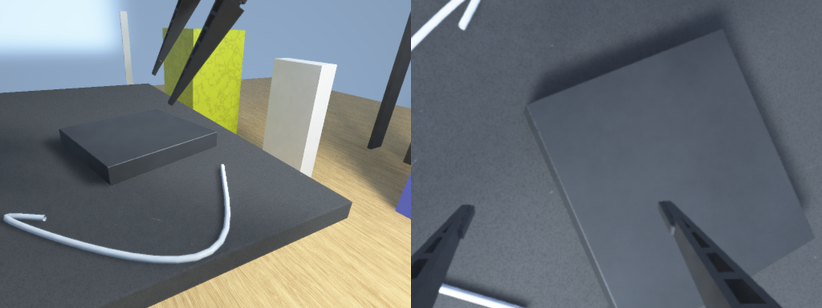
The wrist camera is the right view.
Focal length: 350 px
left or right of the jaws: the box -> right
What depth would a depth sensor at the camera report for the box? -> approx. 30.0 cm
